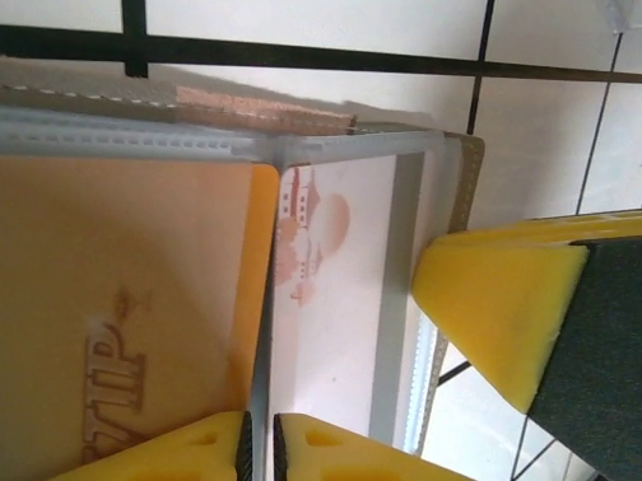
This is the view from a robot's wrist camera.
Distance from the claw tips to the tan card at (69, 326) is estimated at 4.5 cm.
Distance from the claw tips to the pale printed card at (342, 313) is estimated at 3.1 cm.
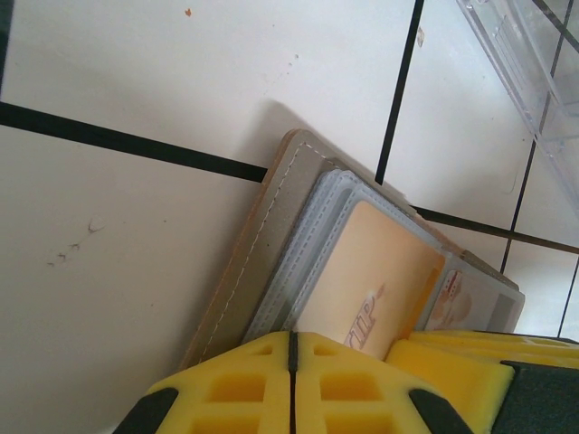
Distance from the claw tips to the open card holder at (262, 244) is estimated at 3.0 cm.
